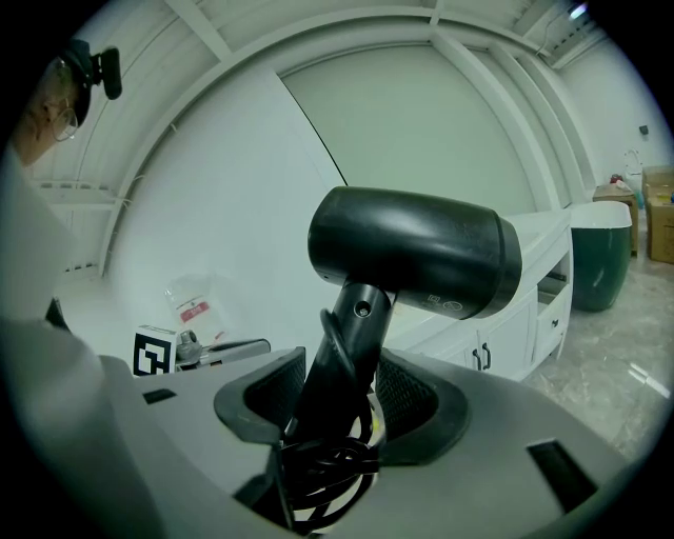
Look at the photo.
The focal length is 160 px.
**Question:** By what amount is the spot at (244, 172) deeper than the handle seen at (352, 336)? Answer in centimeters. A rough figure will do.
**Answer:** 67

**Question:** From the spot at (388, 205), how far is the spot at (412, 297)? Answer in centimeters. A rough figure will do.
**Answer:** 6

